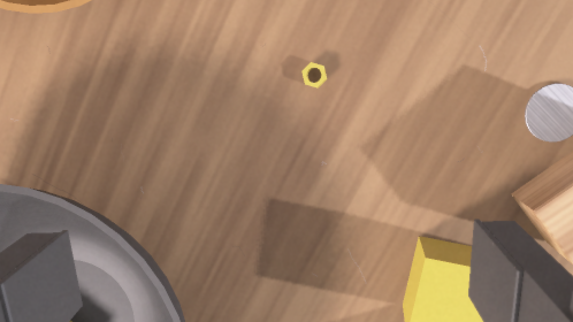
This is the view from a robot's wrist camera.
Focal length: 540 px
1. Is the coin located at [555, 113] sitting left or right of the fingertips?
right
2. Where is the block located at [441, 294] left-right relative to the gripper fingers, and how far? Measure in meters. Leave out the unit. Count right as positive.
+0.061
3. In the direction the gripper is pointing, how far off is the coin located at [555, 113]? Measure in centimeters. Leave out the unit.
12.6
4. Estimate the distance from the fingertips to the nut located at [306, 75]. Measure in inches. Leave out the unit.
5.5
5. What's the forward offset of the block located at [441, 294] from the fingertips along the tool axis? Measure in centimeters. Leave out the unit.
9.1
